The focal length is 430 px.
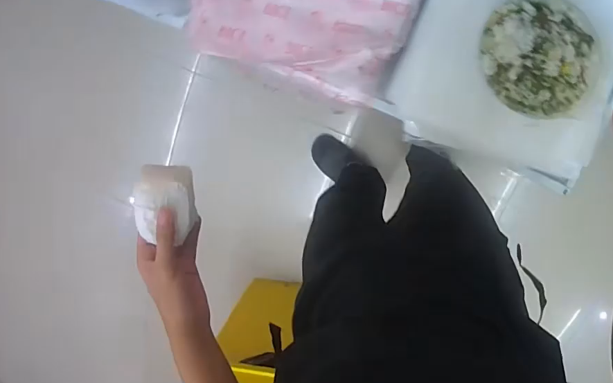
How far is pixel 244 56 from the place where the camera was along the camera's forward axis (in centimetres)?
51.8

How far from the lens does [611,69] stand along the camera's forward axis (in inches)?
17.09

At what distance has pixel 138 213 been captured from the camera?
438mm

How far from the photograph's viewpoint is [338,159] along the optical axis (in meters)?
1.465

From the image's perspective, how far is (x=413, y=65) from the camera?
49.6 centimetres

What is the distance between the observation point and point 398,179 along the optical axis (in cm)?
137.2

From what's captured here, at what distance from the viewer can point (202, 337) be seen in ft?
1.445

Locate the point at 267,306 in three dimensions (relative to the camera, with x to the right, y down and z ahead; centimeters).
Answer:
(-14.7, 38.2, 141.1)

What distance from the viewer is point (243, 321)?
1.382m

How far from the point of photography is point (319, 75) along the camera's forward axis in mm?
509
